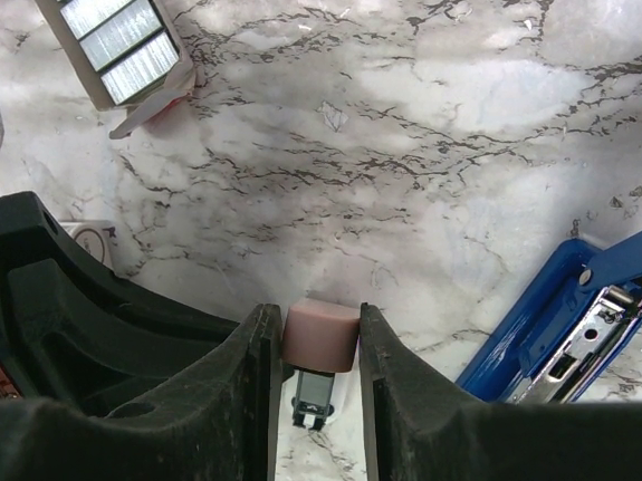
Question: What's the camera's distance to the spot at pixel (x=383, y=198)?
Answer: 18.7 centimetres, roughly.

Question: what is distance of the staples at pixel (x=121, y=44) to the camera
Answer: About 18.4 centimetres.

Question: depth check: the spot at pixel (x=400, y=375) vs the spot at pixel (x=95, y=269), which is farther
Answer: It would be the spot at pixel (x=95, y=269).

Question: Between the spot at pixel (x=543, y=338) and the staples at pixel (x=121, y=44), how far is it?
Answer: Close to 18.9 centimetres.

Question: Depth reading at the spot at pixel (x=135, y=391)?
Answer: 14.2 centimetres or so.

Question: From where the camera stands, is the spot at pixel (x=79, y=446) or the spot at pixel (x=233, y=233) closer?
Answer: Going with the spot at pixel (x=79, y=446).

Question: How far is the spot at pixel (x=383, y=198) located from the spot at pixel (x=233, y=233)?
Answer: 6.6 centimetres

